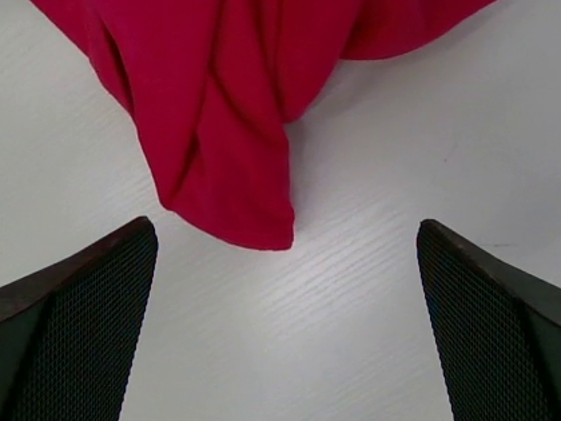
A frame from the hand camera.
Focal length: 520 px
What distance separates the spot at x=266, y=27 from the camera? Give it in mm. A rough figure will do. Answer in a sentence.
The picture puts the spot at x=266, y=27 at a depth of 256mm.
Depth reading at the spot at x=534, y=344? Give it in mm. A rough figure will do. Answer in a sentence.
The camera sees the spot at x=534, y=344 at a depth of 80mm.
Depth to the spot at x=175, y=131, please. Give it in mm. A rough figure will do. Answer in a sentence.
The distance from the camera to the spot at x=175, y=131 is 278mm.
What is the direct line distance between the spot at x=301, y=86 and the spot at x=266, y=27? Give it in mm. A rough figure will do. Answer in a sentence.
The 3D distance between the spot at x=301, y=86 and the spot at x=266, y=27 comes to 35mm.
Distance between the spot at x=554, y=175 and the spot at x=96, y=44 please
Give it in mm. A rough figure will do. Answer in a sentence.
A straight line from the spot at x=554, y=175 to the spot at x=96, y=44 would be 271mm long.
How far away does the spot at x=297, y=173 sit from the point where this was shot? Give it in mm. A rough figure will do. Answer in a sentence.
Measured from the camera, the spot at x=297, y=173 is 317mm away.
